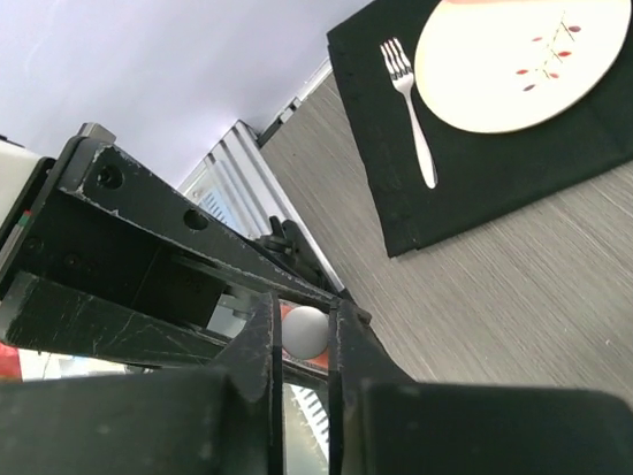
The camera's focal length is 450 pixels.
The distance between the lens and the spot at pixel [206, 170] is 72.9 centimeters.
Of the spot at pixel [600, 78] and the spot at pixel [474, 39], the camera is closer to the spot at pixel [600, 78].
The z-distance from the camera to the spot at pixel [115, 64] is 56.4 centimeters.
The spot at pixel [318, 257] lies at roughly 55.8 centimeters from the camera.
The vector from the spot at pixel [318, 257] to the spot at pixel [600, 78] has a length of 34.2 centimeters.
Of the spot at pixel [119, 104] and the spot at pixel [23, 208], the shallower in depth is the spot at pixel [23, 208].
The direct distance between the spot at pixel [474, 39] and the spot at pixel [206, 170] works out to 43.4 centimeters.
